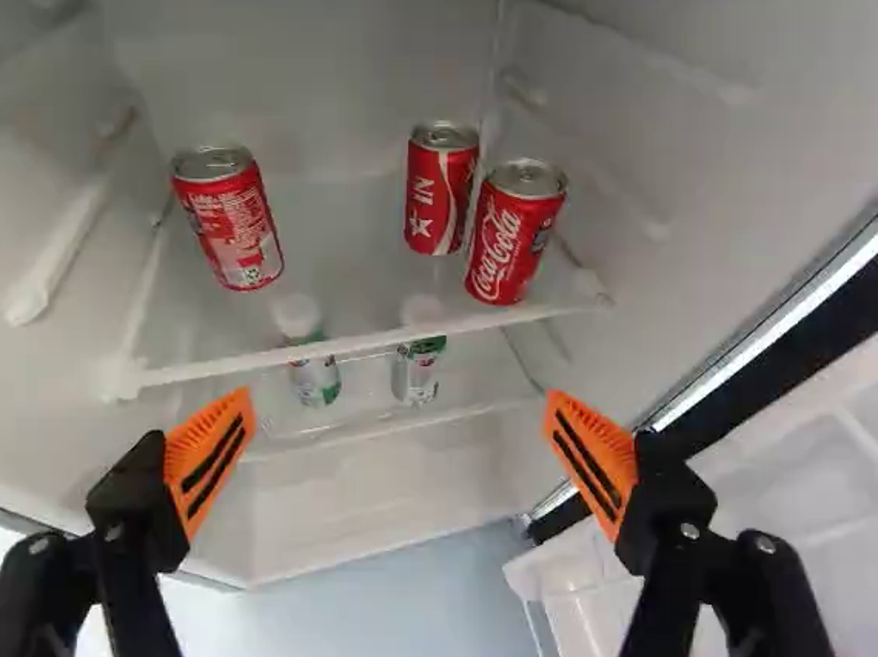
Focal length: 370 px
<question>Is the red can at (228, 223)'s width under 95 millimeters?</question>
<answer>Yes</answer>
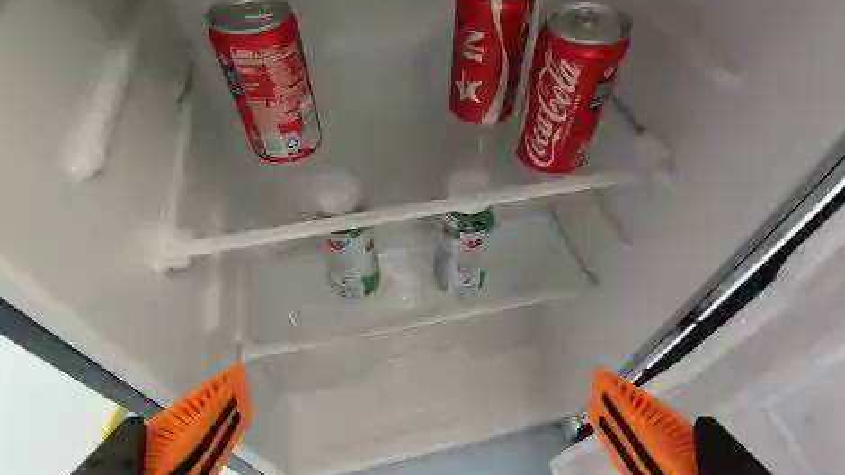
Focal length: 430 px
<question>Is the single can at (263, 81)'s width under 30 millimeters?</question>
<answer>No</answer>
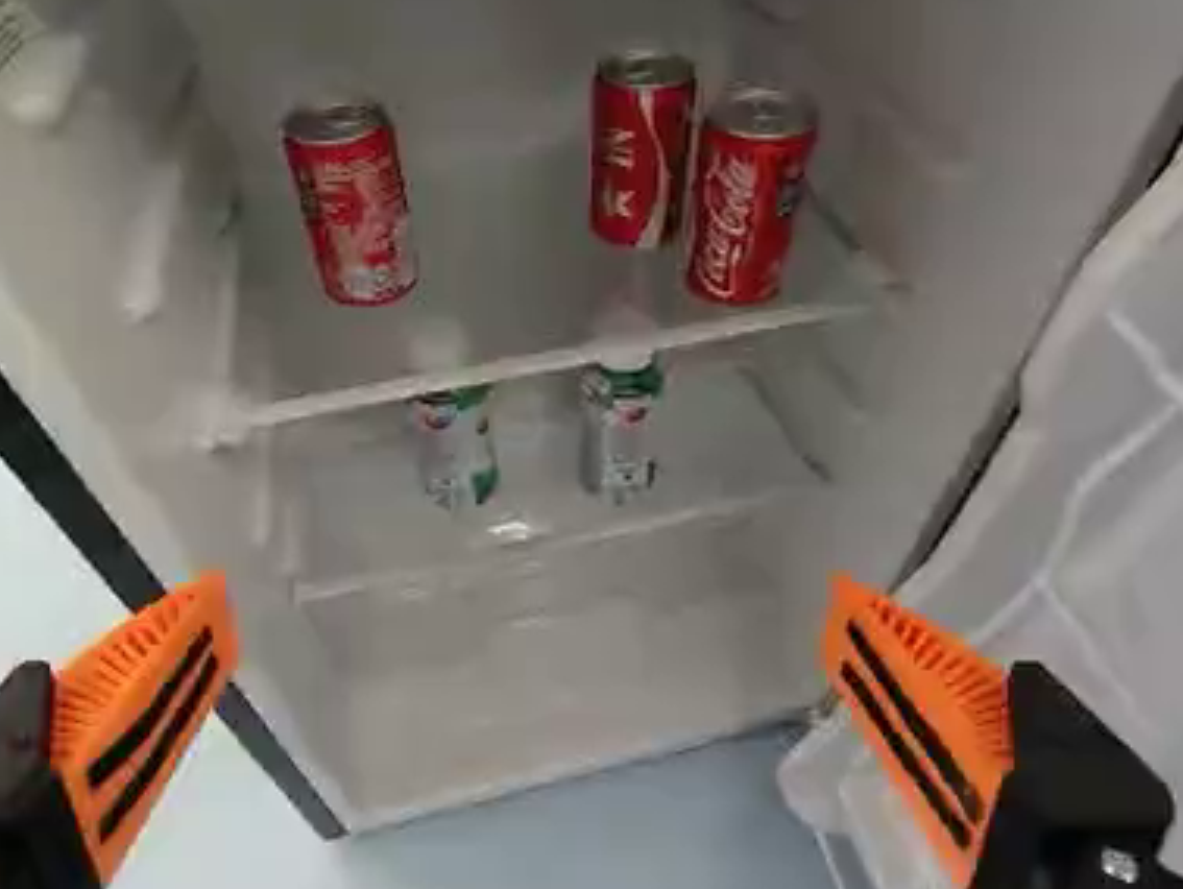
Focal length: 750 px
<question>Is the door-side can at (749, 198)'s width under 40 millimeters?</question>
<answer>No</answer>
